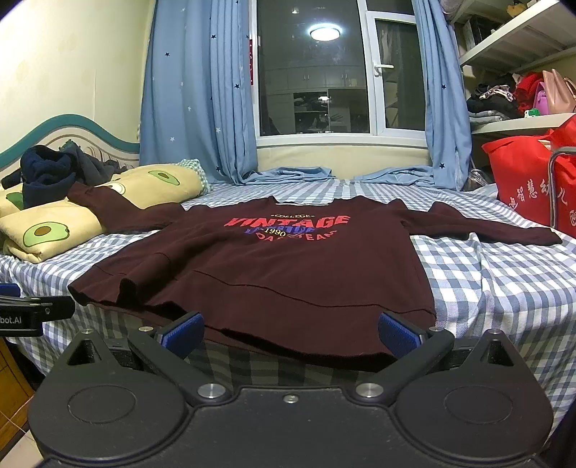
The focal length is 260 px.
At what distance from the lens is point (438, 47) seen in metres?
1.080

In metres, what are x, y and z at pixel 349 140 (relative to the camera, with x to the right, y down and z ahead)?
(0.367, -0.683, 1.584)

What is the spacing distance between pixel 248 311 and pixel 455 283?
0.247 metres

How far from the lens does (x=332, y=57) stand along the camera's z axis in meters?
1.515

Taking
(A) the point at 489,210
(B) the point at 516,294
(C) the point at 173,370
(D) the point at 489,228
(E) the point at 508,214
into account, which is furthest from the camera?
(A) the point at 489,210

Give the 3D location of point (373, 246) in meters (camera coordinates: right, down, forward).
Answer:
(0.122, -0.004, 0.388)

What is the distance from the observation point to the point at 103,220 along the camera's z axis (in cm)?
60.4

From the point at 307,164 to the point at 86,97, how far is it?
1.554 m

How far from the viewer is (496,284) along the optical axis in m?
0.268

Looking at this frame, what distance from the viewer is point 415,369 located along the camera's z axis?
63mm

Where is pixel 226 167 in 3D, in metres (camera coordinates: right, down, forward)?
(-0.397, -0.502, 1.588)

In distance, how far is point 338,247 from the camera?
1.293ft

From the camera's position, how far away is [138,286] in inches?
10.16

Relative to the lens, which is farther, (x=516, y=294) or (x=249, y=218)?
(x=249, y=218)

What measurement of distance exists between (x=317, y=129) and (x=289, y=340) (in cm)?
172.1

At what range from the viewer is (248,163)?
159.3 cm

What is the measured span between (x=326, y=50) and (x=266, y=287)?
189.5 cm

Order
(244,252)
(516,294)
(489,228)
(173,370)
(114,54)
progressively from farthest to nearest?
(114,54) > (489,228) > (244,252) > (516,294) > (173,370)

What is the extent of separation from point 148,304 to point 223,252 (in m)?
0.142

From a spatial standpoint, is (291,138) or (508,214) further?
(291,138)

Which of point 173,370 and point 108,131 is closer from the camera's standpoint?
point 173,370

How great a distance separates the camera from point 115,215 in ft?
2.089

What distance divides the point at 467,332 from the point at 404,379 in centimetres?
24.1
